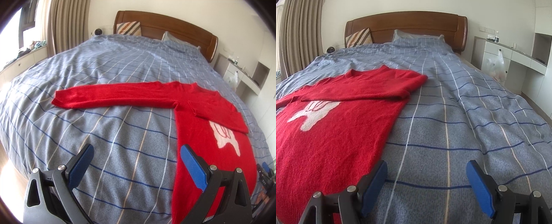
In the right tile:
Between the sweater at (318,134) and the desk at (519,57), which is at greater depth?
the desk
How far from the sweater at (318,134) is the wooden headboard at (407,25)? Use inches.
about 72.1 in
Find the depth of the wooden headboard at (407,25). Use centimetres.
about 150.4 cm
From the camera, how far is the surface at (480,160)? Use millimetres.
about 127 mm
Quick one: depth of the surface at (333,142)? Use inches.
about 5.4 in
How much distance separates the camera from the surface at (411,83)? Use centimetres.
about 29.6 cm
